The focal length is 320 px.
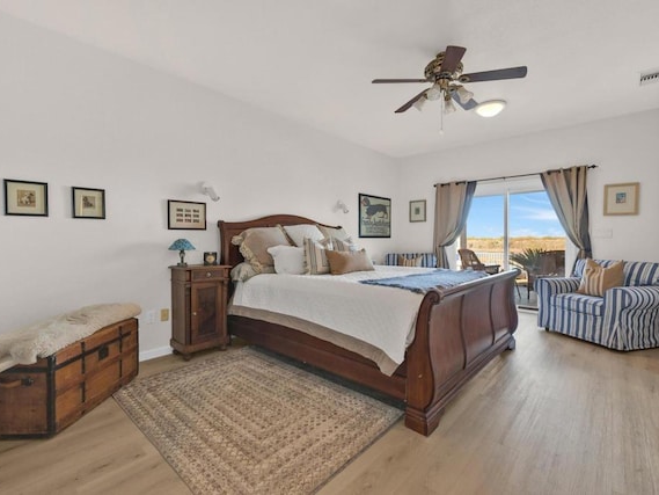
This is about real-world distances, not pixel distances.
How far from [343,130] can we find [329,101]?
39.1 inches

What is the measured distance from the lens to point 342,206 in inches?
194

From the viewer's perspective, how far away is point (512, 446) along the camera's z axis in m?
1.71

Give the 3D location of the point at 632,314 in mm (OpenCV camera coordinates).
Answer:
(3019, 667, 3147)

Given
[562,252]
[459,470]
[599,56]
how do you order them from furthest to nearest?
[562,252]
[599,56]
[459,470]

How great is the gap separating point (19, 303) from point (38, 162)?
3.41 ft

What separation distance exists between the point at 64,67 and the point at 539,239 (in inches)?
232

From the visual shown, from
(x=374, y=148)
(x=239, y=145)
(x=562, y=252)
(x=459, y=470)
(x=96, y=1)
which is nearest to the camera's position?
(x=459, y=470)

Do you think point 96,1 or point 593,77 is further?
point 593,77

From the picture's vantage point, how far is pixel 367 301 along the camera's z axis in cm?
212

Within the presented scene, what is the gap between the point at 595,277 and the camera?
364cm

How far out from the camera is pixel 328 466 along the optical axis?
1577mm

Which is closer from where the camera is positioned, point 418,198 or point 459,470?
point 459,470

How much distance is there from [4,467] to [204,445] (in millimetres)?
917

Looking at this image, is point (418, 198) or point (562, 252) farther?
point (418, 198)

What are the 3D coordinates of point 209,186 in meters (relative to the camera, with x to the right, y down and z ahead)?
(-1.25, -0.64, 3.36)

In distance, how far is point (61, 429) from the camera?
1.88 m

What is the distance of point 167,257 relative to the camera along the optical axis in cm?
313

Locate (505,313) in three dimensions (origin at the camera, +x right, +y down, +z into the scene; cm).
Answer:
(171, 64, 310)

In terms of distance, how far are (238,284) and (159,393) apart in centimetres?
120

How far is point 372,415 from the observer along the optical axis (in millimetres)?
2025

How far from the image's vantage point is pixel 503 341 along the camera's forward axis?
2997 mm

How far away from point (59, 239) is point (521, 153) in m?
5.62
